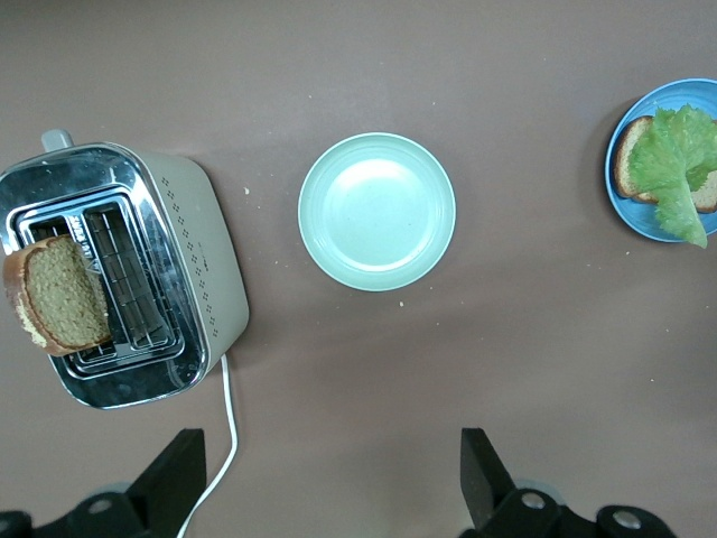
Which way the plate at pixel (376, 201) moves to reach the toaster, left or right in the image: left.
The side of the image the toaster must move toward to reach the lettuce is the right.
The horizontal direction the plate at pixel (376, 201) must move in the image to reach the bread slice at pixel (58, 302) is left.
With the plate at pixel (376, 201) as reference, camera depth of the bread slice: closer.
The answer for where the bread slice is vertically in the image relative to the plate at pixel (376, 201) is down.
Vertical direction in the photo, the lettuce to the bread slice: down.
